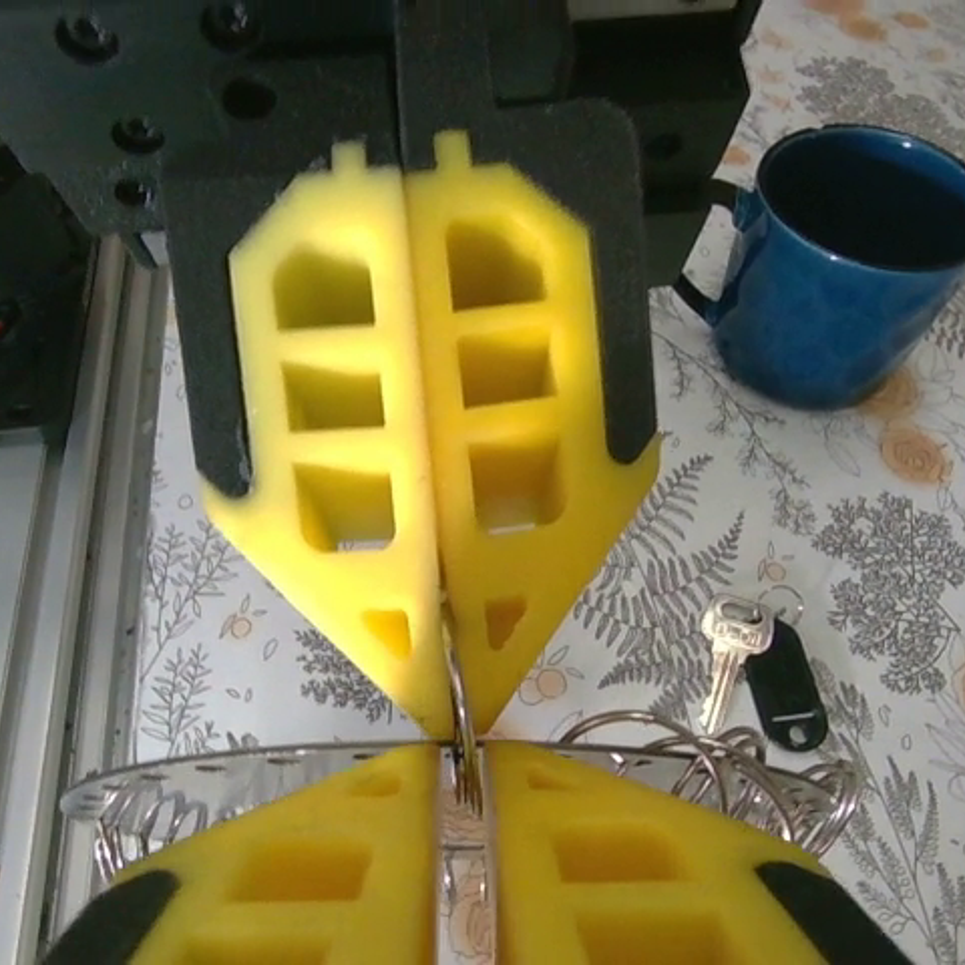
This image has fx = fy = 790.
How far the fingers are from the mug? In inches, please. Approx. 13.3 inches.
